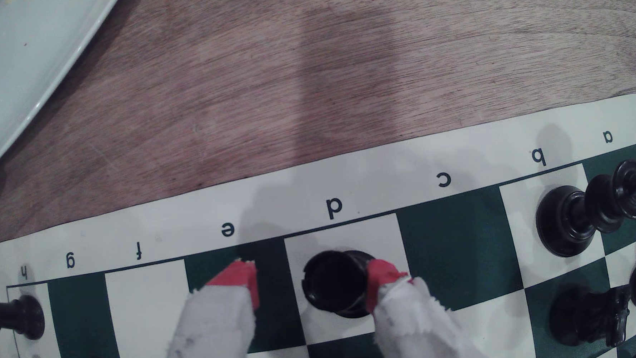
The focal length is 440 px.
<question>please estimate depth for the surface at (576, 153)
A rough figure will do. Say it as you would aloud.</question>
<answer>one hundred thirty-eight millimetres</answer>
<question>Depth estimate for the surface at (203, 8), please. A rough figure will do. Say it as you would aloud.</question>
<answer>one hundred seventy-seven millimetres</answer>
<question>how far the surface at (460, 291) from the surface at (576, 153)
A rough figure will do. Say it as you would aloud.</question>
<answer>sixty-nine millimetres</answer>
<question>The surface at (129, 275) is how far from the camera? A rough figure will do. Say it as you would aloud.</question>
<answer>one hundred forty-nine millimetres</answer>
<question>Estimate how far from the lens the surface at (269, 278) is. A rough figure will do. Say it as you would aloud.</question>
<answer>one hundred forty-two millimetres</answer>
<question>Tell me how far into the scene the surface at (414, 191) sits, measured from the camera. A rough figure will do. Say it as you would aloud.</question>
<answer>one hundred forty-three millimetres</answer>
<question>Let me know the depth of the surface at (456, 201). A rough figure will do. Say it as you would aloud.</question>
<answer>one hundred forty millimetres</answer>
